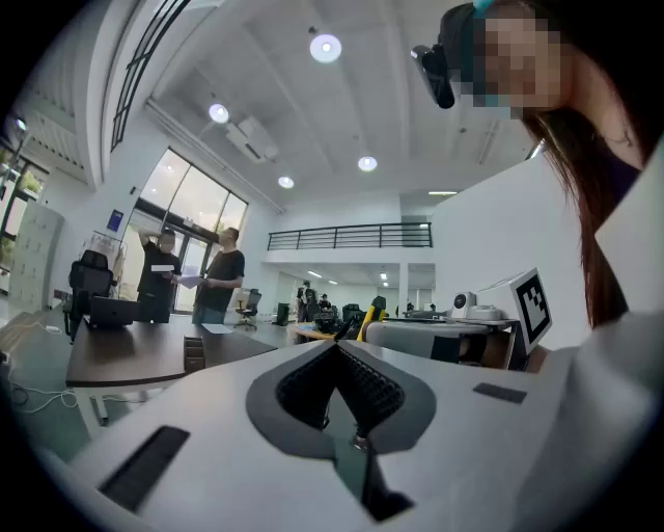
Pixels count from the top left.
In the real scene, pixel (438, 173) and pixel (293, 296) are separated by 8.0m, point to point.
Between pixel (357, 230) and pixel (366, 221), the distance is 0.4m.
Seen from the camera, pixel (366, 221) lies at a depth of 4.9m.
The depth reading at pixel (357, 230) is 4.9m.
